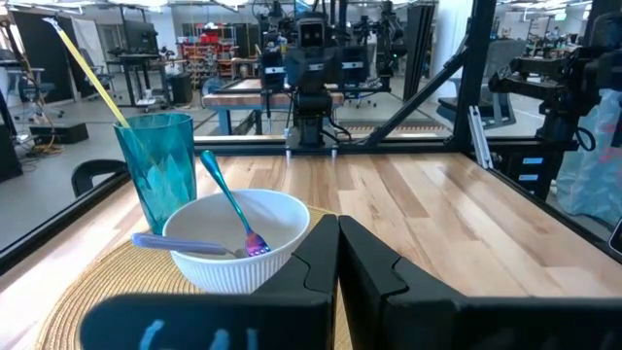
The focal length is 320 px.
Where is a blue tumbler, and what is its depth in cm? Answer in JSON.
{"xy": [156, 142], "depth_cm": 37.4}
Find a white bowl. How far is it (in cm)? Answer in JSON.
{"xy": [206, 222], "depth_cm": 36.6}
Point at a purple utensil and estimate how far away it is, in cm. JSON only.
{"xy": [143, 239], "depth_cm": 24.4}
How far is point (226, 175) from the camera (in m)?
0.656
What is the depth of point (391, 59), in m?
2.128
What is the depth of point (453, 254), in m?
0.392
